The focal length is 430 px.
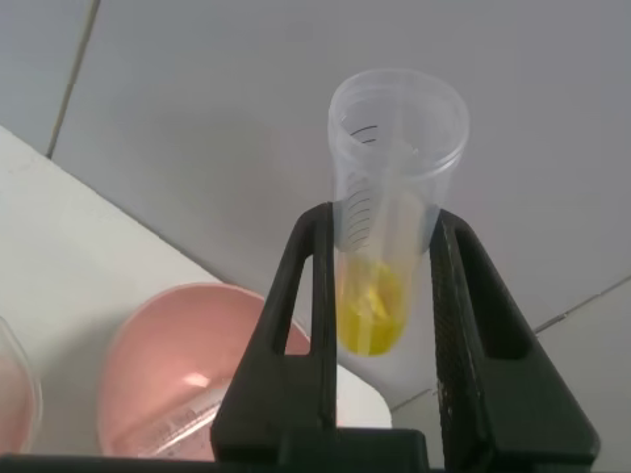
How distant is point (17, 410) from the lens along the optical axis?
0.249m

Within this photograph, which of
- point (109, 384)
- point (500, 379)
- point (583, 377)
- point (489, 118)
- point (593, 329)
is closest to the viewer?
point (500, 379)

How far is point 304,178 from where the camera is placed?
0.319 m

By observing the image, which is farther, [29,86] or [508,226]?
[29,86]

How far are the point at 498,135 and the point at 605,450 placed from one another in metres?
0.351

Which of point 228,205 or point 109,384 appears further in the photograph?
point 228,205

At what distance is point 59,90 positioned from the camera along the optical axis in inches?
13.11

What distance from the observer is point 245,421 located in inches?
2.75

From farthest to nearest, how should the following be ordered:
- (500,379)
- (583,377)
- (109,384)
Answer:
(583,377)
(109,384)
(500,379)

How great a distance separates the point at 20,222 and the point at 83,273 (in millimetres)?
58

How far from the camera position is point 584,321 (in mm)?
325

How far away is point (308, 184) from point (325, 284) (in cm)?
22.9

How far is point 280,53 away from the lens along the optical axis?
0.274 meters

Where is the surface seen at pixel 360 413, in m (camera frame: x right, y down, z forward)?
(0.044, 0.168, 0.400)

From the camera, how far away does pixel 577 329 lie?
33.1 centimetres

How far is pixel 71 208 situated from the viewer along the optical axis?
1.173 ft

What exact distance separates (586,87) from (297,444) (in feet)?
0.869

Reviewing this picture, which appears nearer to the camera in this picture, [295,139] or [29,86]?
[295,139]

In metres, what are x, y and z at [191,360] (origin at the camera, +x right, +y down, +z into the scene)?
(-0.087, 0.088, 0.306)

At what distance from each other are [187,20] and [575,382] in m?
0.422

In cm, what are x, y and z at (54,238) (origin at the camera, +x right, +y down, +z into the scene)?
(-19.5, 0.2, 33.3)

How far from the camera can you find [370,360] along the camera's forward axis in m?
0.415

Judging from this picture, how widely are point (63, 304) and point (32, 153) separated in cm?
14.4
